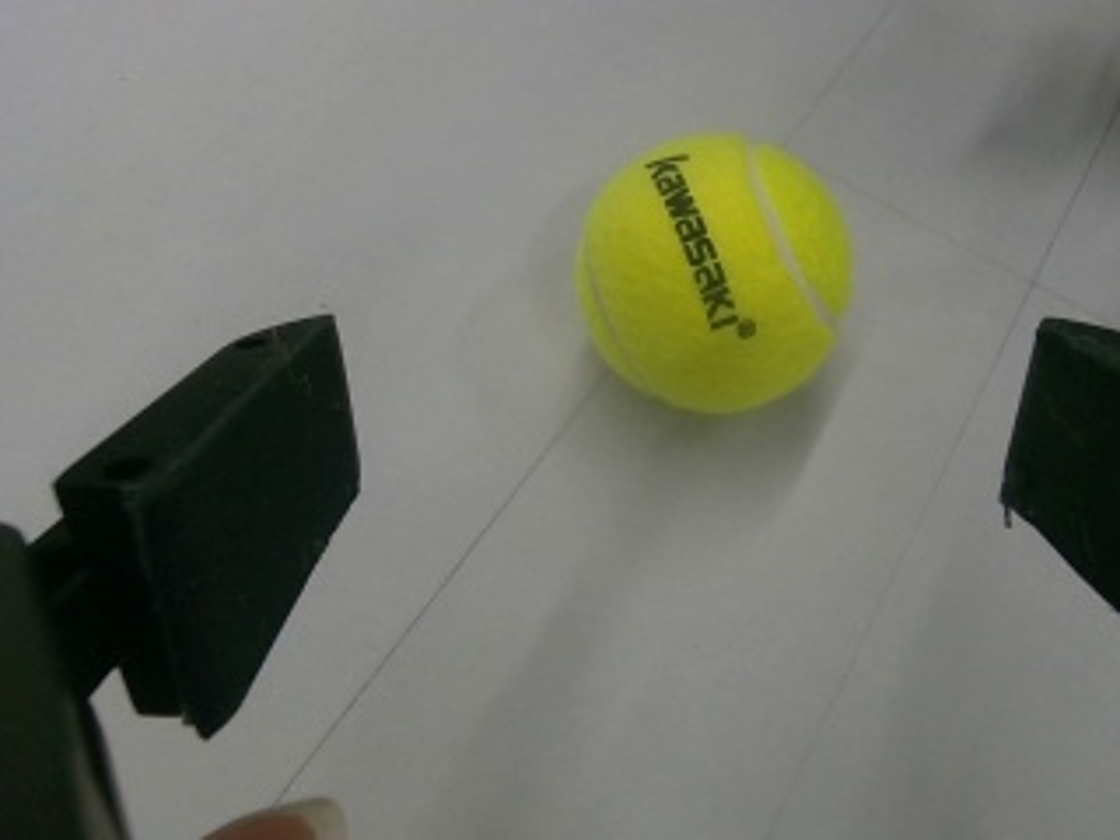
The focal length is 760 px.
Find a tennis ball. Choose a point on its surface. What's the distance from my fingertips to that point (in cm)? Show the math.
Where the fingertips would meet: pixel (667, 387), depth ≈ 10.8 cm
Tennis ball: pixel (712, 257), depth ≈ 15.6 cm
Ahead = object depth − fingertip depth = 15.6 − 10.8 = 4.8 cm
Right of the fingertips ≈ 1.1 cm
Down from the fingertips ≈ -2.9 cm
Straight-line distance = √(ahead² + right² + down²) = √(4.8² + 1.1² + (-2.9)²) = 5.7 cm
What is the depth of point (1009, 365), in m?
0.23
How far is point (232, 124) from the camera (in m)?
0.24
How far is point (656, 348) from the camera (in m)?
0.17
